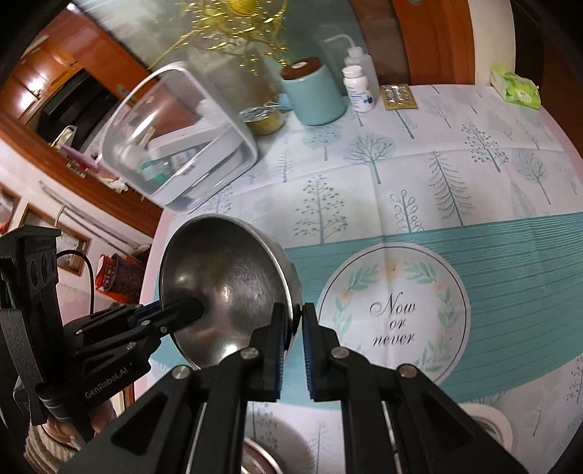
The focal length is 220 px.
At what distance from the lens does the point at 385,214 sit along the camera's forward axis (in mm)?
291

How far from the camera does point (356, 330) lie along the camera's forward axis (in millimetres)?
253

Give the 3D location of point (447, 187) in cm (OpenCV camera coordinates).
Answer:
(22.9, -9.4, 26.1)

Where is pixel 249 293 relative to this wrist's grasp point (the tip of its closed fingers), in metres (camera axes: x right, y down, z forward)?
(-0.031, -0.007, 0.019)

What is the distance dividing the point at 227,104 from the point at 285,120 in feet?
0.567

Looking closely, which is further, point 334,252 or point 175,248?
point 334,252

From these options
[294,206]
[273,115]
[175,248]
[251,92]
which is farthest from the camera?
[251,92]

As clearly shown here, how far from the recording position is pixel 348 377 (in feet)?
0.210

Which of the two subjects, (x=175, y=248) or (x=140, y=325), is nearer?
(x=140, y=325)

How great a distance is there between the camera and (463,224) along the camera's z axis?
0.235m

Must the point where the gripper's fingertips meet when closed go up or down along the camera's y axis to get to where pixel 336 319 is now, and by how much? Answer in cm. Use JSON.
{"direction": "down", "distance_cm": 5.0}

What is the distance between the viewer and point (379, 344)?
235mm

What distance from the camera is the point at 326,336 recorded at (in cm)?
9.0

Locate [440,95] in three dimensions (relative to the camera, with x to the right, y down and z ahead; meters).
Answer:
(0.328, -0.344, 0.320)

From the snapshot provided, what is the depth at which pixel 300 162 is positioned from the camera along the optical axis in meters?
0.398

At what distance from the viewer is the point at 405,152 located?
311 millimetres

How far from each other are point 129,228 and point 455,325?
1.524m

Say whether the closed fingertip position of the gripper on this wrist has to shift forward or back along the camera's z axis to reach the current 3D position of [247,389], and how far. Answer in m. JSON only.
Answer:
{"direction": "back", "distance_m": 0.065}

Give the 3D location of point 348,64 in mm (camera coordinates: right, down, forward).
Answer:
(113, -379, 325)

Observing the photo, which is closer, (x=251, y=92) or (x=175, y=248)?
(x=175, y=248)

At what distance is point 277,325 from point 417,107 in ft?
1.566

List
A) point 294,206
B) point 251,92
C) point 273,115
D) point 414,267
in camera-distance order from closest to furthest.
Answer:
point 414,267 < point 294,206 < point 273,115 < point 251,92

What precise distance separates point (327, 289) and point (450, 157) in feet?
0.964

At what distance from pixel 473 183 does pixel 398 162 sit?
130 millimetres

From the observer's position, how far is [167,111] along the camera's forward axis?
327 millimetres

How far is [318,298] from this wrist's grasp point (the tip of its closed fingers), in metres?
0.166

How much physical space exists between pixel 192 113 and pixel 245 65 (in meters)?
0.209
